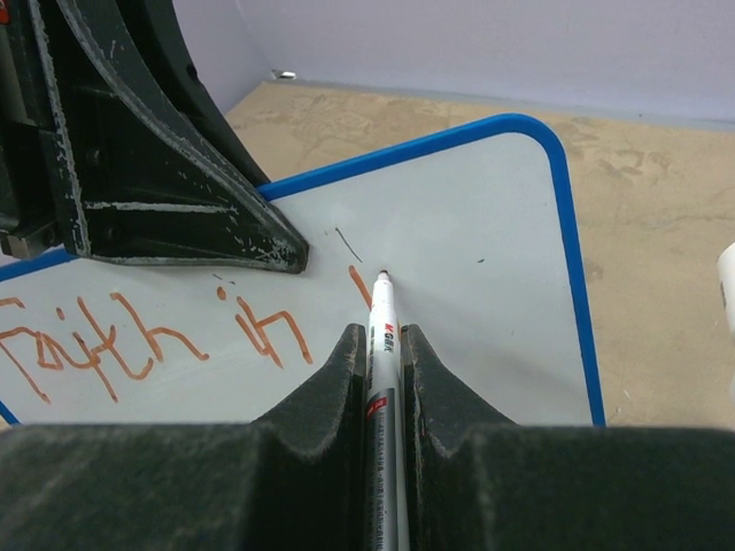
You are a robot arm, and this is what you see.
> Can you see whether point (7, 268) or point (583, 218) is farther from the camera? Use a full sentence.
Of point (7, 268) and point (583, 218), the one farther from the camera is point (583, 218).
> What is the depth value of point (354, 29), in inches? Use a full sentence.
Relative to the camera, point (354, 29) sits at a depth of 25.8 inches.
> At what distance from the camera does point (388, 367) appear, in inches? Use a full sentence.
The distance from the camera to point (388, 367) is 5.2 inches.
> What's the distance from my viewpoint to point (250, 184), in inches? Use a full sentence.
The scene depth at point (250, 184) is 7.5 inches.
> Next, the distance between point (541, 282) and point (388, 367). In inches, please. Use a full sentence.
The straight-line distance between point (541, 282) and point (388, 367) is 3.6 inches.
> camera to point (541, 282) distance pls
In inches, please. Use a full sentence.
Point (541, 282) is at a depth of 7.7 inches.
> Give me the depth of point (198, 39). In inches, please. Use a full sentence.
From the viewpoint of this photo, point (198, 39) is 29.0 inches away.
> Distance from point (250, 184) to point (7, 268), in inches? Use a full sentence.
The distance from point (7, 268) to point (250, 184) is 5.3 inches.
